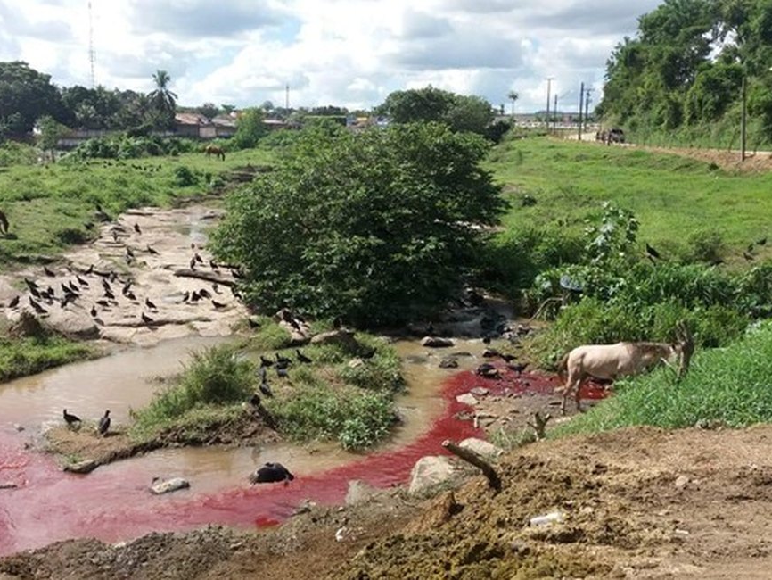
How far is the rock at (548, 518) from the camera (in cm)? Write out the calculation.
Opposite edges: (529, 524), (564, 514)
Physical size ~ 35.4 cm
Size in pixels = sqrt((564 - 529)**2 + (524 - 514)**2) = 36 px
Focal length ~ 830 px
Depth = focal length * physical size / size in pixels = 830 * 35.4 / 36 = 816.2 cm
